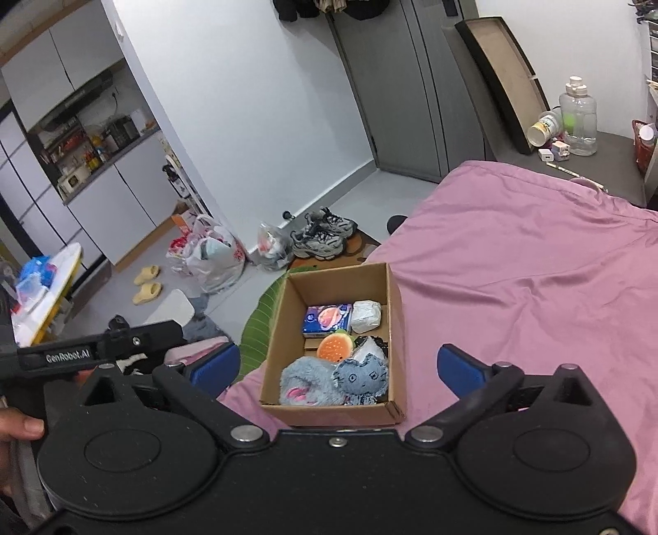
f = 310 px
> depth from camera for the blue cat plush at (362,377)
~33.2 centimetres
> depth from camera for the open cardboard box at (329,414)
~31.2 centimetres
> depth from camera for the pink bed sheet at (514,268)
~43.6 centimetres
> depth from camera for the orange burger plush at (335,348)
~42.0 centimetres
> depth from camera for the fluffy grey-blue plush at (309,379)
~36.0 centimetres
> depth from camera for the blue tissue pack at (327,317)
~46.5 centimetres
